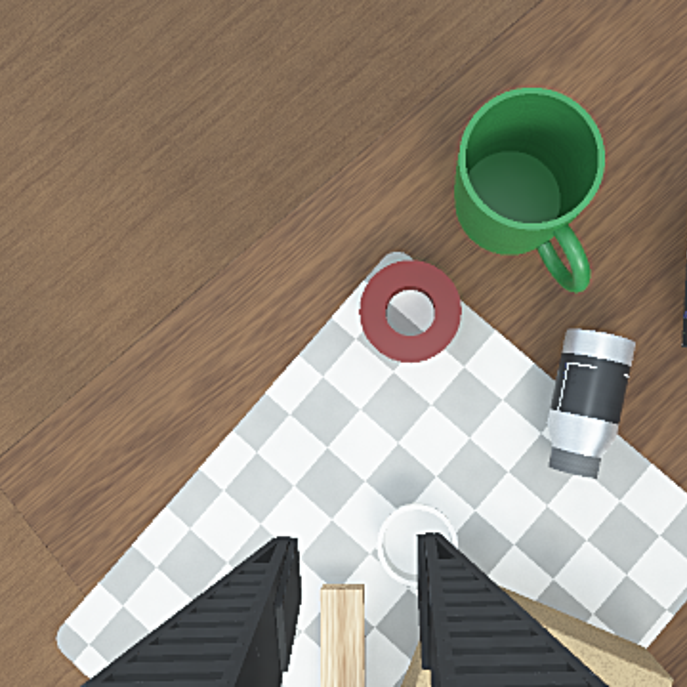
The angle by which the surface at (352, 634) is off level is 1°.
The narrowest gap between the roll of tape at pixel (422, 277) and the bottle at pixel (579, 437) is 6.6cm.
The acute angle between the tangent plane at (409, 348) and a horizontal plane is 0°.
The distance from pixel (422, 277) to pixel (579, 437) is 13.8cm.
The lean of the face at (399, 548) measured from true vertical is 89°.
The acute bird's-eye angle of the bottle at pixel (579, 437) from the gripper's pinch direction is 76°.
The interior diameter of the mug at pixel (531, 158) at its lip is 7.2cm.
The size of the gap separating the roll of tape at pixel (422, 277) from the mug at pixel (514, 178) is 3.0cm.
